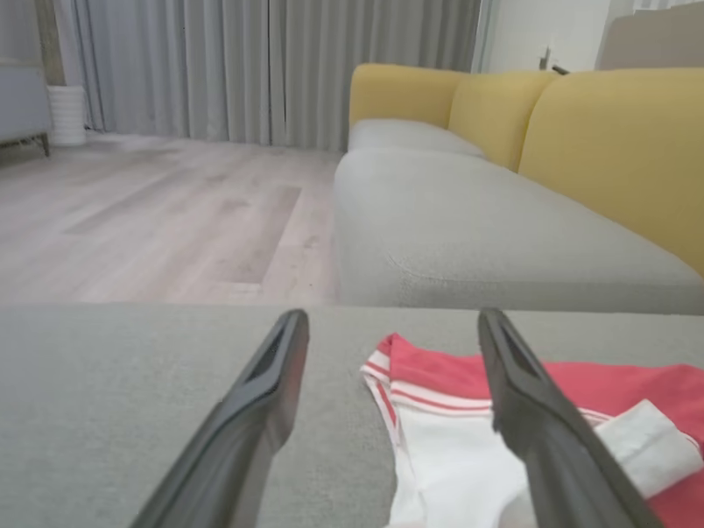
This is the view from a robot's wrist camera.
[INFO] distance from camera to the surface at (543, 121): 4.6 ft
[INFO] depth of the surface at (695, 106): 2.5 ft
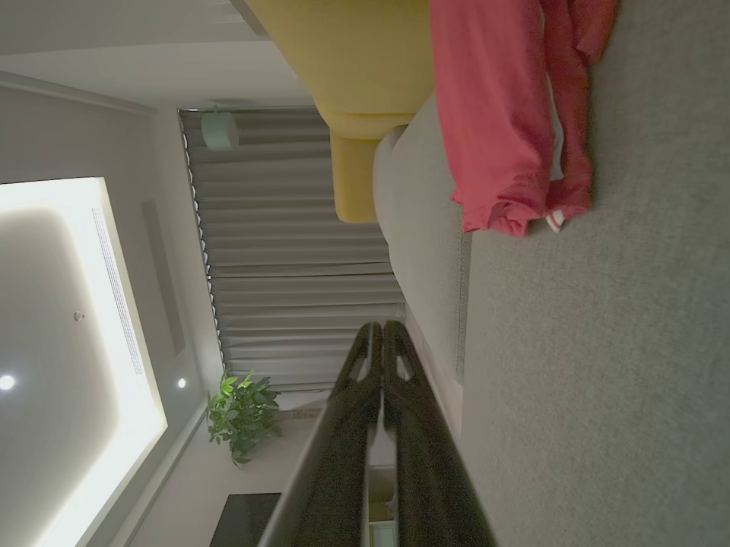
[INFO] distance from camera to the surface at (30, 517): 7.0 ft
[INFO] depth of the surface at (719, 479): 0.3 ft
